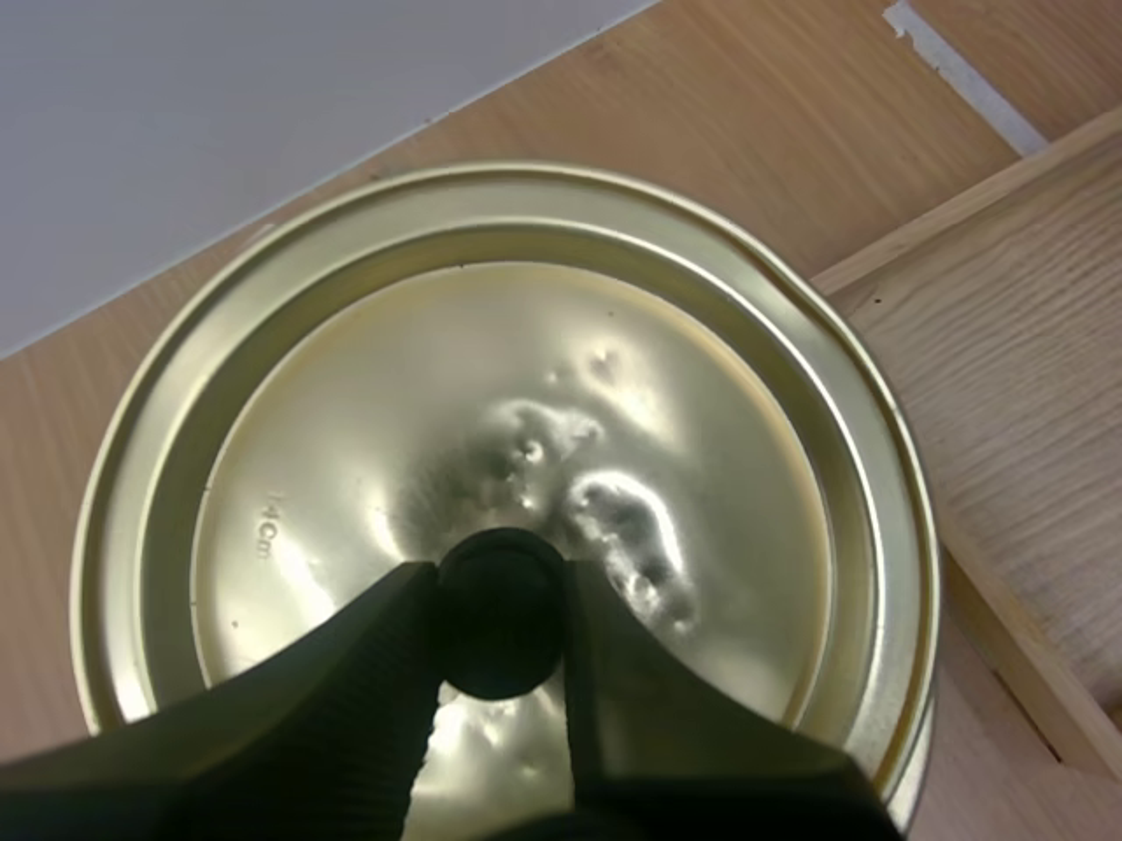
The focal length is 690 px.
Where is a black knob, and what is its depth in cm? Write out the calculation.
Position in the image: (500, 617)
Opposite edges: (495, 700), (501, 528)
Size in pixels = √((501 − 495)² + (700 − 528)²) = 172 px
Actual size ≈ 3.0 cm
Depth = focal length × actual size / size in pixels = 690 × 3.0 / 172 = 12.0 cm
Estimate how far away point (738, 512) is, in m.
0.146
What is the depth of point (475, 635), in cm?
11.9
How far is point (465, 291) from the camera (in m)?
0.149
